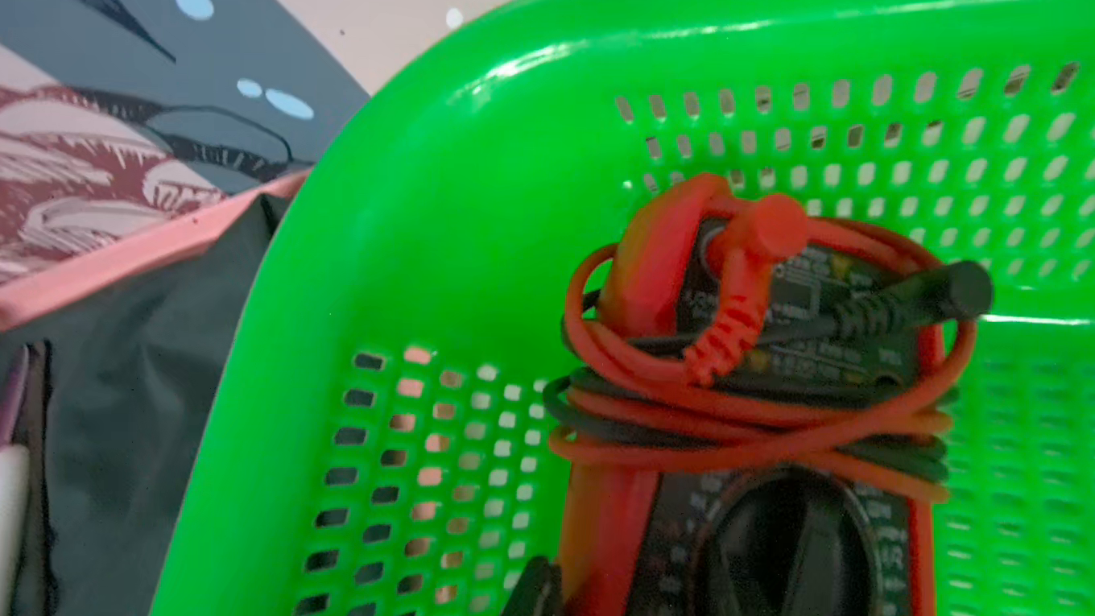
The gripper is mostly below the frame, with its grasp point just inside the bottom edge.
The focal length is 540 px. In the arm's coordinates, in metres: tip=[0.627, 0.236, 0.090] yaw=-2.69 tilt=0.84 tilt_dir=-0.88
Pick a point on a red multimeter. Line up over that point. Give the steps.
Red multimeter: at (600, 549)
Going straight down, the gripper lands at: (632, 582)
Offset right in the image ≈ 0.001 m
Offset up in the image ≈ 0.006 m
Image right, in the arm's axes = (cos(yaw), sin(yaw)) = (cos(-2.69), sin(-2.69)) = (-0.900, -0.436)
Image up, in the arm's axes = (-sin(yaw), cos(yaw)) = (0.436, -0.900)
Move = offset right × image right + offset up × image up = 0.001 × (-0.900, -0.436) + 0.006 × (0.436, -0.900) = (0.002, -0.006) m
Target = tip + move = (0.627, 0.236) + (0.002, -0.006) = (0.629, 0.230) m
Distance to move = √(0.002² + (-0.006)²) = 0.006 m
Lined up to begin with (within 0.02 m)? 0.006 < 0.02, so yes
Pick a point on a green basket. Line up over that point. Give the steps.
Green basket: at (438, 129)
Going straight down, the gripper lands at: (632, 582)
Offset right in the image ≈ -0.034 m
Offset up in the image ≈ 0.077 m
Image right, in the arm's axes = (cos(yaw), sin(yaw)) = (cos(-2.69), sin(-2.69)) = (-0.900, -0.436)
Image up, in the arm's axes = (-sin(yaw), cos(yaw)) = (0.436, -0.900)
Move = offset right × image right + offset up × image up = -0.034 × (-0.900, -0.436) + 0.077 × (0.436, -0.900) = (0.064, -0.054) m
Target = tip + move = (0.627, 0.236) + (0.064, -0.054) = (0.691, 0.182) m
Distance to move = √(0.064² + (-0.054)²) = 0.084 m
Lined up to begin with (within 0.02 m)? 0.084 ≥ 0.02, so no
